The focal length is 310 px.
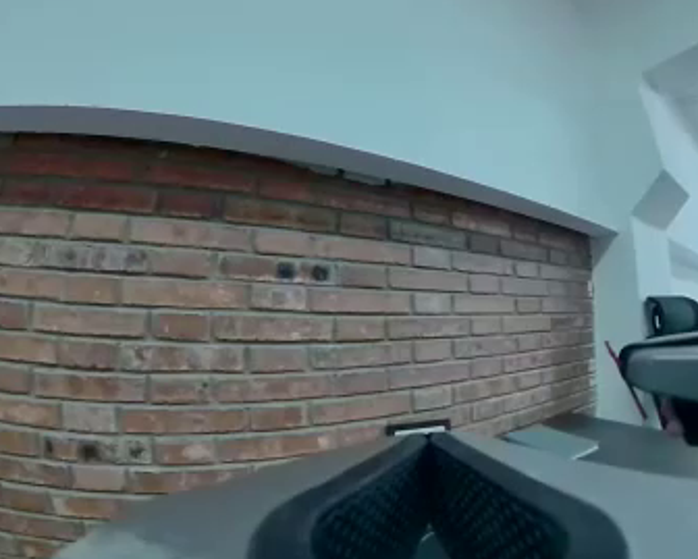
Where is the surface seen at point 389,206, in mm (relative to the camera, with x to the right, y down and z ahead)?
(92, -171, 716)

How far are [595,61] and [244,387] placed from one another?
67.84 inches

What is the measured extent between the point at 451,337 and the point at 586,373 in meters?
0.64

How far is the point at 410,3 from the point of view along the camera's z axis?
63.7 centimetres

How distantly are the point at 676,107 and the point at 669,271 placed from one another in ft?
6.80

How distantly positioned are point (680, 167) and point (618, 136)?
33.4 cm

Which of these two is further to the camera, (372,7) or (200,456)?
(372,7)

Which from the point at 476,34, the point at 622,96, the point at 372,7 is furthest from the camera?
the point at 622,96

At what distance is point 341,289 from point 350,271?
44mm

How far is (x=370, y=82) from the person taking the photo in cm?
57.5

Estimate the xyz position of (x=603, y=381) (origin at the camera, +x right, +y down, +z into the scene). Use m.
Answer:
(0.909, 0.390, 0.882)

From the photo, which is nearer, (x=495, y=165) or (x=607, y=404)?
(x=495, y=165)

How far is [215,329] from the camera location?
57.5cm

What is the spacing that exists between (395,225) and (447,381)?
0.40 meters

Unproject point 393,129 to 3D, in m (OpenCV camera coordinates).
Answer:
(0.081, -0.300, 0.583)

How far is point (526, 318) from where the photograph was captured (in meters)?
0.82

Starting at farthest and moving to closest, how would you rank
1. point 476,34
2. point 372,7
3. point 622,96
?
1. point 622,96
2. point 476,34
3. point 372,7

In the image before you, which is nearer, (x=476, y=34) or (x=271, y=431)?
(x=271, y=431)

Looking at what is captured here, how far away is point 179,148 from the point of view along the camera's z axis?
57.9 centimetres

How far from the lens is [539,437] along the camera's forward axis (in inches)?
26.21

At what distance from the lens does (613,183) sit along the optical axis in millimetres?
861

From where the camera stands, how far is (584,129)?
844 millimetres

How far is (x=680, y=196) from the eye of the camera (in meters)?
0.79
